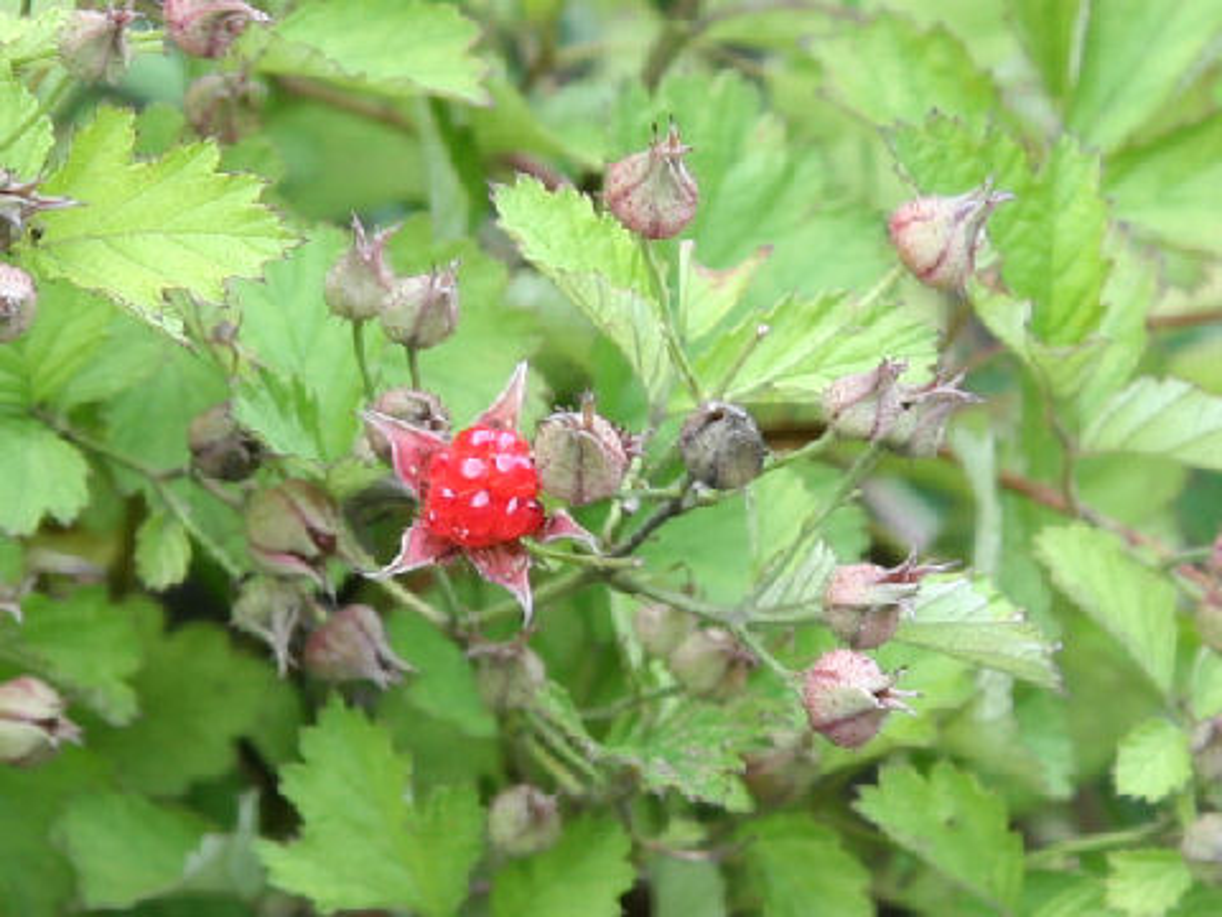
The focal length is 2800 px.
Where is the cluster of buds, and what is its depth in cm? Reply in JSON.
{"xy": [894, 408], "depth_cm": 26.3}
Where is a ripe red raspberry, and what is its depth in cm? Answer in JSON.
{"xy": [482, 490], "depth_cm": 25.4}
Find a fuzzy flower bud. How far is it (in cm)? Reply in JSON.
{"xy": [871, 599], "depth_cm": 26.3}
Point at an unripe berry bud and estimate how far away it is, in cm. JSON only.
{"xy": [943, 235], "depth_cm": 28.0}
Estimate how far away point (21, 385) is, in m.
0.299
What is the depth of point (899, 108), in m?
0.354
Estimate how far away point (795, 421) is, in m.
0.364
